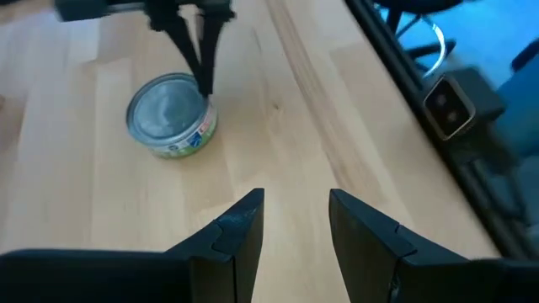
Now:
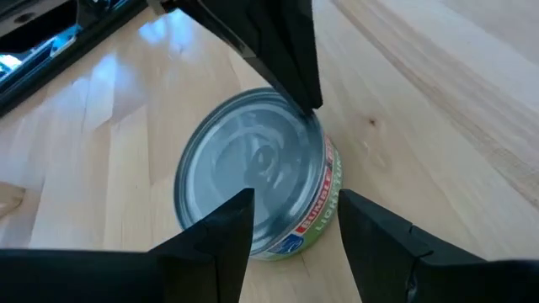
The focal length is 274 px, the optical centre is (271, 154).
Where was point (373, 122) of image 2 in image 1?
[277, 108]
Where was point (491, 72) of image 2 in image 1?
[335, 98]
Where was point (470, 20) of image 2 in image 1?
[337, 69]
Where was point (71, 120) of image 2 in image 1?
[52, 50]
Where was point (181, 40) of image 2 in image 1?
hidden
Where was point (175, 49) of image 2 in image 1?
hidden
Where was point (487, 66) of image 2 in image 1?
[335, 95]
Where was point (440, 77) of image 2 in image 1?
[314, 94]
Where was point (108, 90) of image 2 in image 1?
[92, 34]
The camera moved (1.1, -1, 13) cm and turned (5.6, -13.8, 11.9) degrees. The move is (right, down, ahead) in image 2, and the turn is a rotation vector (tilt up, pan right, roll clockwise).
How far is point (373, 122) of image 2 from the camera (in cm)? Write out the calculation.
Match in image 1: (277, 108)
Lens distortion: small
Without the rotation = (277, 108) rotated by (-5.6, 13.8, -11.9) degrees = (337, 127)
Shift in x = 337 − 373 = -36 px
Pixels from centre = 337 − 271 = 66 px
Depth = (focal length × move right − pixels from centre × move ahead) / shift = (274 × 1.1 − 66 × 13) / (-36) = (301.4 − 858) / (-36) = -556.6 / (-36) = 15.5 cm
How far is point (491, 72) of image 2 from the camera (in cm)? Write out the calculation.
Match in image 1: (335, 98)
Lens distortion: small
Without the rotation = (335, 98) rotated by (-5.6, 13.8, -11.9) degrees = (396, 102)
Shift in x = 396 − 491 = -95 px
Pixels from centre = 396 − 271 = 125 px
Depth = (focal length × move right − pixels from centre × move ahead) / shift = (274 × 1.1 − 125 × 13) / (-95) = (301.4 − 1625) / (-95) = -1323.6 / (-95) = 13.9 cm
